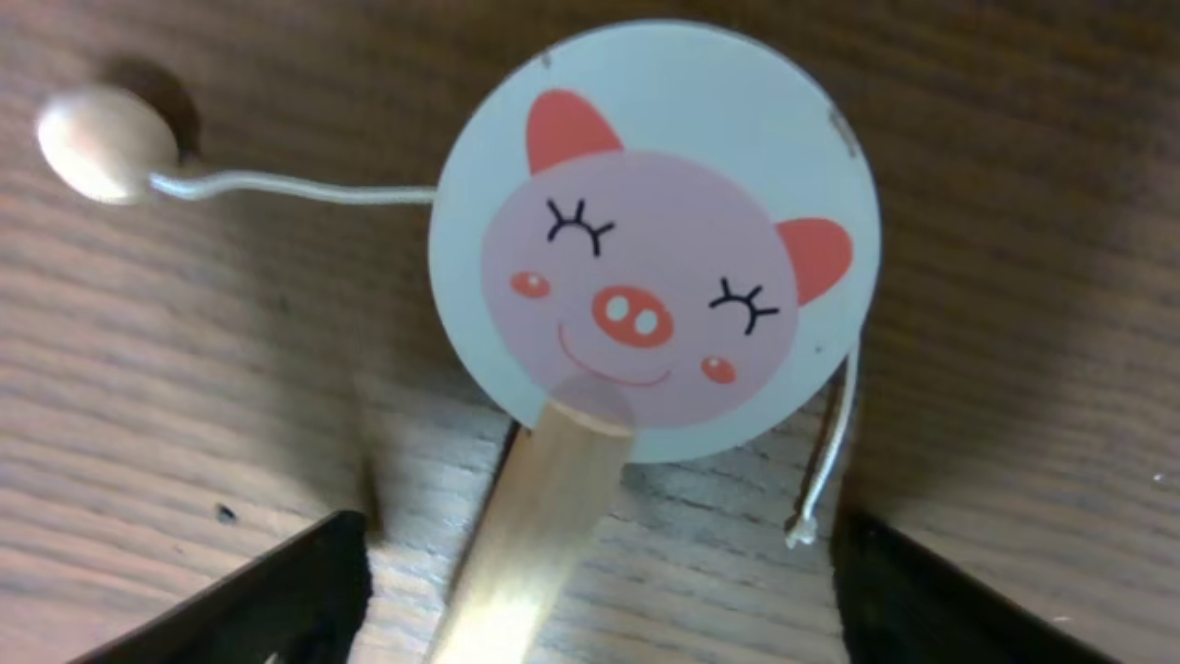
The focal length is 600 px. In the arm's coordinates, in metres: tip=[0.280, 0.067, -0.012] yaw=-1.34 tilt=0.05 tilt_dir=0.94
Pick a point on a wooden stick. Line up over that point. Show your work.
Wooden stick: at (539, 537)
Spot straight below the gripper: (589, 534)
Error right in the picture ≈ -0.006 m
Error up in the picture ≈ 0.013 m
Picture right, in the arm's axes = (cos(yaw), sin(yaw)) = (cos(-1.34), sin(-1.34)) = (0.229, -0.973)
Picture up, in the arm's axes = (-sin(yaw), cos(yaw)) = (0.973, 0.229)
Move = error right × picture right + error up × picture up = -0.006 × (0.229, -0.973) + 0.013 × (0.973, 0.229) = (0.011, 0.009) m
Target = tip + move = (0.280, 0.067) + (0.011, 0.009) = (0.291, 0.076) m
Distance to move = √(0.011² + 0.009²) = 0.014 m
Lined up before moving (within 0.02 m)? 0.014 < 0.02, so yes
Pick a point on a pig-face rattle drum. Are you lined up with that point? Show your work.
Pig-face rattle drum: at (655, 242)
Spot straight below the gripper: (589, 534)
Error right in the picture ≈ 0.007 m
Error up in the picture ≈ 0.053 m
Picture right, in the arm's axes = (cos(yaw), sin(yaw)) = (cos(-1.34), sin(-1.34)) = (0.229, -0.973)
Picture up, in the arm's axes = (-sin(yaw), cos(yaw)) = (0.973, 0.229)
Move = error right × picture right + error up × picture up = 0.007 × (0.229, -0.973) + 0.053 × (0.973, 0.229) = (0.053, 0.005) m
Target = tip + move = (0.280, 0.067) + (0.053, 0.005) = (0.333, 0.072) m
Distance to move = √(0.053² + 0.005²) = 0.053 m
Lined up (within 0.02 m)? 0.053 ≥ 0.02, so no
